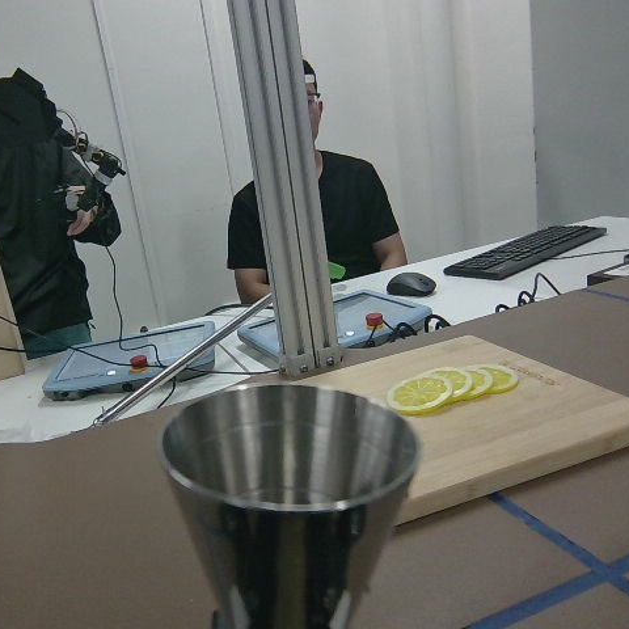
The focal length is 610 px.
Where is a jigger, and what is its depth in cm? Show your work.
Pixel: (288, 551)
Edges: (180, 506), (399, 506)
Apparent span = 399 - 180 = 219 px
Real span ~ 6.0 cm
Distance = focal length * real span / apparent span = 610 * 6.0 / 219 = 16.7 cm
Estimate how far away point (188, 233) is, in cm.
259.0
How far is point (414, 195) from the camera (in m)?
2.84
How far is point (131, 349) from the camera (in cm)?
111.6
